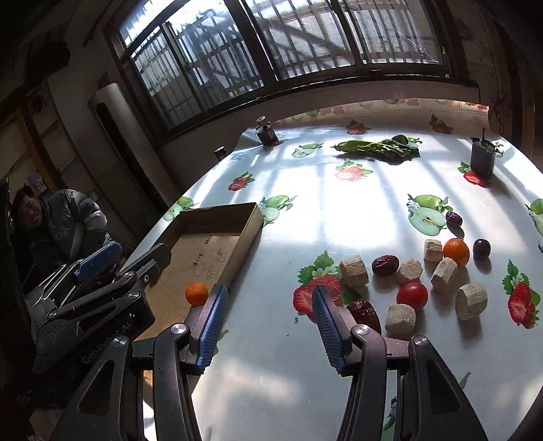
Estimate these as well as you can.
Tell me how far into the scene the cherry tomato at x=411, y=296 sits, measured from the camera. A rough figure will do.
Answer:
6 inches
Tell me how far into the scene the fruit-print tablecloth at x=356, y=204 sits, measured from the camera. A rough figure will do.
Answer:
12 inches
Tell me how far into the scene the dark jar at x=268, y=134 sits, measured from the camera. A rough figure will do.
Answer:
25 inches
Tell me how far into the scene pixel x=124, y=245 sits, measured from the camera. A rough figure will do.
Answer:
68 inches
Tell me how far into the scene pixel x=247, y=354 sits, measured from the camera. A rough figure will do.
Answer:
8 inches
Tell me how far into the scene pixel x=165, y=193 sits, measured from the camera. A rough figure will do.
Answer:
71 inches
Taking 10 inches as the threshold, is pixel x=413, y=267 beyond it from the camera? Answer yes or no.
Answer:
no
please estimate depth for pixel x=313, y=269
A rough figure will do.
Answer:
10 inches
